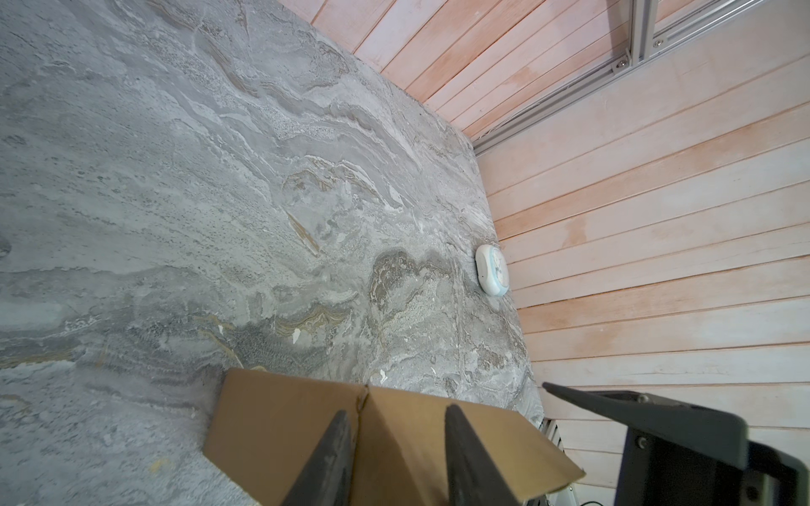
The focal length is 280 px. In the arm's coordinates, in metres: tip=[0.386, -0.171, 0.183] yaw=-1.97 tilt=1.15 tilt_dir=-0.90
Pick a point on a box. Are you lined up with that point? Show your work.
Box: at (274, 413)
Where the gripper would land if lowered vertically: (382, 424)
Gap right in the image ≈ -0.001 m
Gap up in the image ≈ 0.003 m
Image right, in the arm's axes = (cos(yaw), sin(yaw)) = (cos(-1.97), sin(-1.97)) = (-0.389, -0.921)
Image up, in the arm's axes = (-sin(yaw), cos(yaw)) = (0.921, -0.389)
Move = gap right · image right + gap up · image up = -0.001 · (-0.389, -0.921) + 0.003 · (0.921, -0.389) = (0.003, 0.000) m
Target = tip + move = (0.386, -0.171) + (0.003, 0.000) = (0.389, -0.171) m
Length of the move = √(0.003² + 0.000²) = 0.003 m
Lined up (within 0.02 m)? 0.003 < 0.02, so yes
